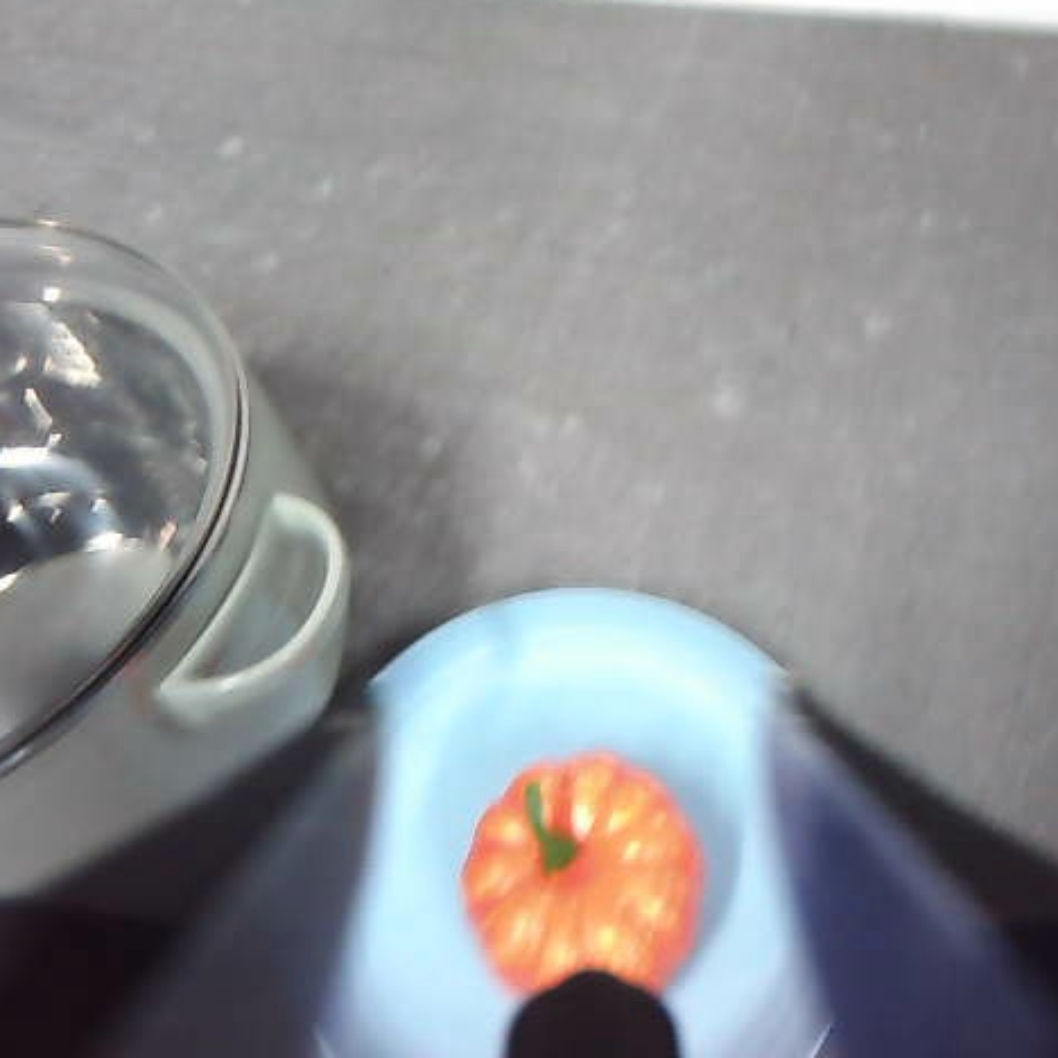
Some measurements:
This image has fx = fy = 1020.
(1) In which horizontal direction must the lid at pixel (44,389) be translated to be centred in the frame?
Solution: Right
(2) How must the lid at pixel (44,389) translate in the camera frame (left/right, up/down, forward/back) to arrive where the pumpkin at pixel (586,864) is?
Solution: 21.8 cm right, 15.8 cm down and 9.9 cm back
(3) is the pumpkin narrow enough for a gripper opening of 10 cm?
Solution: Yes
